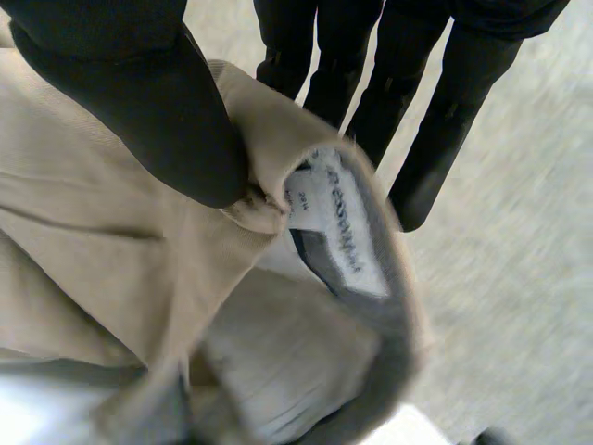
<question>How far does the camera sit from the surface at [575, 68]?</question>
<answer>Approximately 55.8 cm</answer>
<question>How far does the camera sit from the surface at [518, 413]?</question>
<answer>Approximately 60.1 cm</answer>
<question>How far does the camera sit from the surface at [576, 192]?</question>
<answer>Approximately 56.3 cm</answer>
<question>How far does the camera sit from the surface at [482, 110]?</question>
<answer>Approximately 60.2 cm</answer>
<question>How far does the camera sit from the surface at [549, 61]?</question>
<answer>Approximately 56.8 cm</answer>
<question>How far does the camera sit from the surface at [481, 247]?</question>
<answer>Approximately 61.1 cm</answer>
